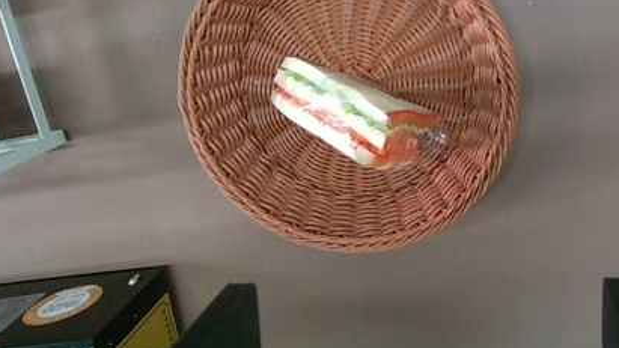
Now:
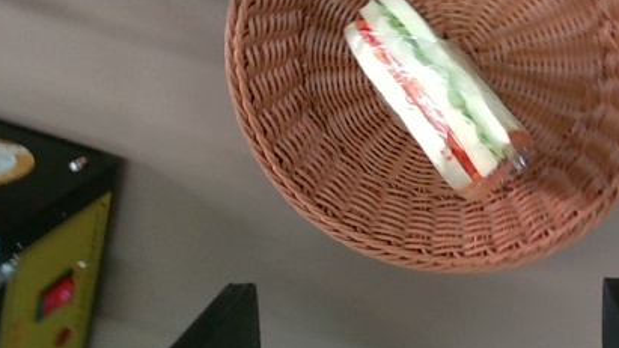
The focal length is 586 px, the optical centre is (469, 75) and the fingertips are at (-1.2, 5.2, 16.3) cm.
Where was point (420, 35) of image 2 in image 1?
[315, 76]
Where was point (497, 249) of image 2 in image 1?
[448, 205]
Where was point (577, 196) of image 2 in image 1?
[485, 140]
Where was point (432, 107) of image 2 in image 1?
[335, 119]
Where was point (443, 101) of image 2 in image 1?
[341, 112]
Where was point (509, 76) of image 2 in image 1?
[401, 78]
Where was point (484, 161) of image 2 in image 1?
[378, 139]
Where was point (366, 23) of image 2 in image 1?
[280, 86]
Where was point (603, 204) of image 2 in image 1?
[502, 137]
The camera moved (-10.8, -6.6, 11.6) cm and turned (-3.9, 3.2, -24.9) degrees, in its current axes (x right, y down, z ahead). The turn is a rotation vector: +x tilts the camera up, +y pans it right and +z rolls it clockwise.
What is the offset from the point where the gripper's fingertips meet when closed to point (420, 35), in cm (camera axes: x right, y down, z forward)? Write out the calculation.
Match in image 1: (315, 76)
Lens distortion: small
Corrected for the turn = (315, 76) rotated by (3.9, -3.2, 24.9) degrees = (302, -37)
Disparity in x = 302 − 420 = -118 px
Pixels from centre = 302 − 469 = -167 px
Depth = (focal length × move right − pixels from centre × move ahead) / disparity = (586 × (-10.8) − (-167) × 11.6) / (-118) = (-6328.8 − (-1937.2)) / (-118) = -4391.6 / (-118) = 37.2 cm
Right of the camera = (x − centre x) × depth / focal length = (420 − 469) × 37.2 / 586 = -3.1 cm
Down from the camera = (y − centre y) × depth / focal length = (35 − 75) × 37.2 / 586 = -2.5 cm
From the fingertips = (right, down, depth) − fingertips = (-3.1, -2.5, 37.2) − (-1.2, 5.2, 16.3) = (-1.9, -7.7, 20.9) cm
Between the fingers? no
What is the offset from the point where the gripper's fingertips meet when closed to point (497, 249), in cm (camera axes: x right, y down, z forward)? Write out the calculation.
Match in image 1: (448, 205)
Lens distortion: small
Corrected for the turn = (448, 205) rotated by (3.9, -3.2, 24.9) degrees = (372, 138)
Disparity in x = 372 − 497 = -125 px
Pixels from centre = 372 − 469 = -97 px
Depth = (focal length × move right − pixels from centre × move ahead) / disparity = (586 × (-10.8) − (-97) × 11.6) / (-125) = (-6328.8 − (-1125.2)) / (-125) = -5203.6 / (-125) = 41.6 cm
Right of the camera = (x − centre x) × depth / focal length = (497 − 469) × 41.6 / 586 = 2.0 cm
Down from the camera = (y − centre y) × depth / focal length = (249 − 75) × 41.6 / 586 = 12.4 cm
From the fingertips = (right, down, depth) − fingertips = (2.0, 12.4, 41.6) − (-1.2, 5.2, 16.3) = (3.2, 7.2, 25.3) cm
Between the fingers? no
